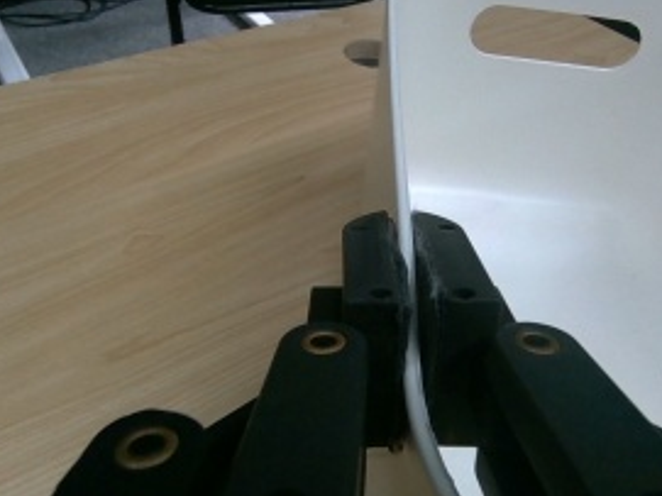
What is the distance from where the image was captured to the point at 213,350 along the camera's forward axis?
24.0cm

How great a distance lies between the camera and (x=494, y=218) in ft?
0.944

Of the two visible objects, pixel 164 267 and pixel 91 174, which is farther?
pixel 91 174

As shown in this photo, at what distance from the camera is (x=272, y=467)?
0.053 metres

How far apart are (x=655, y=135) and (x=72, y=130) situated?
0.345 m

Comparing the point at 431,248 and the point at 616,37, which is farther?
the point at 616,37

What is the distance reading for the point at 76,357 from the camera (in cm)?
23.4

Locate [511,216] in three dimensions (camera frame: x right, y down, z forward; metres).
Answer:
(0.100, -0.018, 0.290)

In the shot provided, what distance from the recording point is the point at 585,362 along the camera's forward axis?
0.217 ft

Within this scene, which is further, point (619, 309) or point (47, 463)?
point (619, 309)

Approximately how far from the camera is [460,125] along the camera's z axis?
27.6 cm

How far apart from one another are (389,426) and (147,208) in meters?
0.252

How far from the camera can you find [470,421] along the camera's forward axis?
80mm

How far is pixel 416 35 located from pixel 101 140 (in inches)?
8.29

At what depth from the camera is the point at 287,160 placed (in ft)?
1.105

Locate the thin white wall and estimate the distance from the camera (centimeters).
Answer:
(565, 169), 28.8 centimeters

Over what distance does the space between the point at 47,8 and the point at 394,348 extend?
207.8 centimetres

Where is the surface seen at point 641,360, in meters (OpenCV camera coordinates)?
(0.144, 0.052, 0.241)
